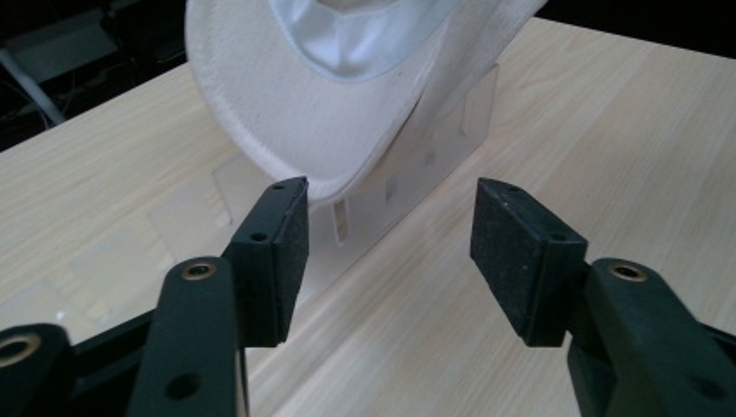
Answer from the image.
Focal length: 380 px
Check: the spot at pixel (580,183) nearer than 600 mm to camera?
yes
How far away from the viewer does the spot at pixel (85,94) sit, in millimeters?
1447 mm
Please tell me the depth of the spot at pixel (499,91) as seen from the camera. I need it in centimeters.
35.0 cm
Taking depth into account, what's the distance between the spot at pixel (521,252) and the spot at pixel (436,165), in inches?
7.0 in
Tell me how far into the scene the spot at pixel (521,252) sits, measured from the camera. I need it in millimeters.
85 mm
